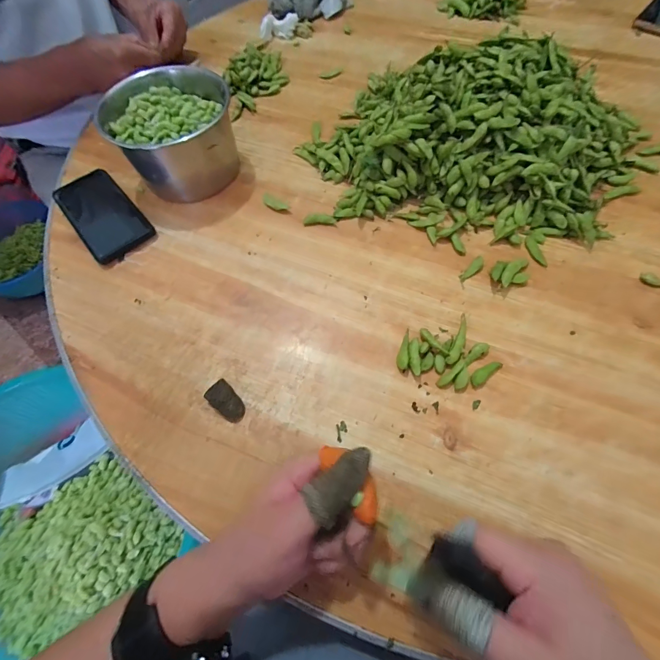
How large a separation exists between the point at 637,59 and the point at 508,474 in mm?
732

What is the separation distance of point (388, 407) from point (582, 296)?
246 mm

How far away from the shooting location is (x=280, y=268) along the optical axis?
15.35 inches

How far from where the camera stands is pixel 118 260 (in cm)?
40.1

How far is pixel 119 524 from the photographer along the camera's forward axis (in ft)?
1.49

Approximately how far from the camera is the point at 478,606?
0.17m

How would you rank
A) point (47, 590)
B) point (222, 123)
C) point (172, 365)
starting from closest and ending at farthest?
point (172, 365) → point (222, 123) → point (47, 590)

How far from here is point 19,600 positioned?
0.47 metres

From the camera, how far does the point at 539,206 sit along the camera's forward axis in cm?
39.3

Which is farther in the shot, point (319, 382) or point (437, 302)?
point (437, 302)

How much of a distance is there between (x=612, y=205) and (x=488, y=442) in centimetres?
34.9

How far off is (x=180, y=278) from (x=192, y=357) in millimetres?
103

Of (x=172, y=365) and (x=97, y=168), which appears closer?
(x=172, y=365)

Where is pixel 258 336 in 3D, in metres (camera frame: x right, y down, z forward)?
(-0.077, 0.007, 0.354)

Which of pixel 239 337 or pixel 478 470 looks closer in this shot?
pixel 478 470

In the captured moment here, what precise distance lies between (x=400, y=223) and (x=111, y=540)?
21.99 inches

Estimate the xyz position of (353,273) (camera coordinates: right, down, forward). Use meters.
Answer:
(0.027, -0.066, 0.384)

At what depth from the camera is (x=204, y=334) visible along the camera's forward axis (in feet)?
1.18

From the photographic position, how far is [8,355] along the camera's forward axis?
1245 mm

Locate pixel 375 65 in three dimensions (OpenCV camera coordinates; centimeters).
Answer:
(7.8, -45.6, 57.3)

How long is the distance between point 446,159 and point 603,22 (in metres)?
0.55

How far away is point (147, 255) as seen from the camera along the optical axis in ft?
1.34

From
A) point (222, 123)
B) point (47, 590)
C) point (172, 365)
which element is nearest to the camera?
point (172, 365)
